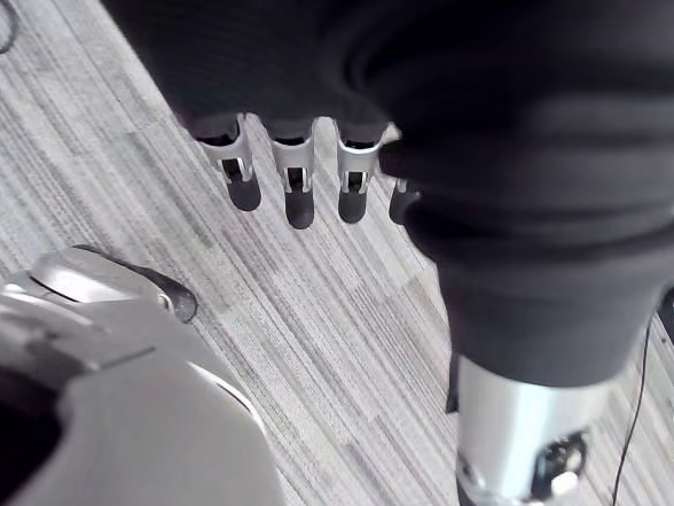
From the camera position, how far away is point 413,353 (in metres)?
0.688

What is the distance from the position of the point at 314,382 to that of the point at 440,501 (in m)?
0.372

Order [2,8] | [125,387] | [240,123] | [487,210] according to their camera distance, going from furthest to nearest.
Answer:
1. [2,8]
2. [125,387]
3. [240,123]
4. [487,210]

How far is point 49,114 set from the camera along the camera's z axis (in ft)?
1.697

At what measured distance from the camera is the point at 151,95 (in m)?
0.564

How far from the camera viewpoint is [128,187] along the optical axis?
1.779ft

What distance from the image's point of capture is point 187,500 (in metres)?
0.144

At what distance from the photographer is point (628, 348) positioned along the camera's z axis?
0.209 ft

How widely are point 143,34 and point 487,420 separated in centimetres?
10.9

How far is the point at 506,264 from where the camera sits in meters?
0.062

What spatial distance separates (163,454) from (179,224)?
472mm

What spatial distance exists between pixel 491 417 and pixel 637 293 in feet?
0.121

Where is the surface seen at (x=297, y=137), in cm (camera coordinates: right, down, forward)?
(-1.7, -4.9, 14.7)

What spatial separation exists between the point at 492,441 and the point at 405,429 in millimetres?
678

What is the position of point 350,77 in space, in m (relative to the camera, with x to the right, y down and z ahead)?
(0.003, -0.036, 0.072)

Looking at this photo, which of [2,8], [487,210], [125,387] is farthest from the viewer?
[2,8]

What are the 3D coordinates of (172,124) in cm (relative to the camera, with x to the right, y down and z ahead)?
(-26.8, -20.9, 57.0)

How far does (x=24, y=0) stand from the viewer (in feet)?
1.697

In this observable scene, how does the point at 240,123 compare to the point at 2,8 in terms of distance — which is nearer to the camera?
the point at 240,123

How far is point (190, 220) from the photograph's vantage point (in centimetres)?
56.8

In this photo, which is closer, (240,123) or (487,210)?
(487,210)

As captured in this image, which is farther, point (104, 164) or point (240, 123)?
point (104, 164)

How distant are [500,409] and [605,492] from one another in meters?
1.140
